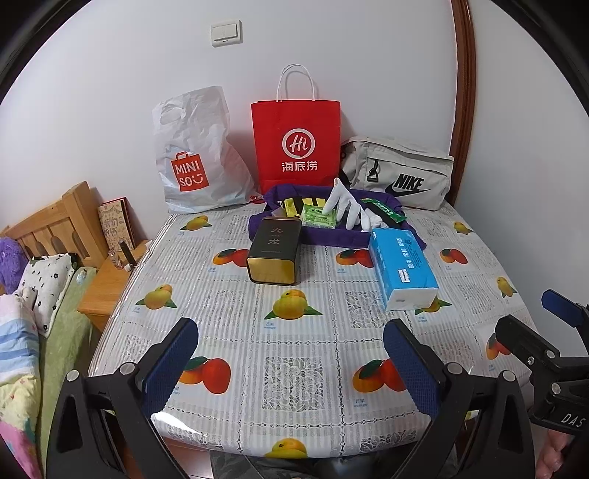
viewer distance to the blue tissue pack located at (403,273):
32 cm
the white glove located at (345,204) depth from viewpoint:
48 cm
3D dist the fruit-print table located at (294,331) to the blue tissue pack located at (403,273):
19 cm
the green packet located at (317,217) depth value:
48 cm
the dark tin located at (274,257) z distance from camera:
35 cm
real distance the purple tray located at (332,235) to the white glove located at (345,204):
8 cm
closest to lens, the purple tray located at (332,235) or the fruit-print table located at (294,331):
the fruit-print table
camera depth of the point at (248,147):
64 cm
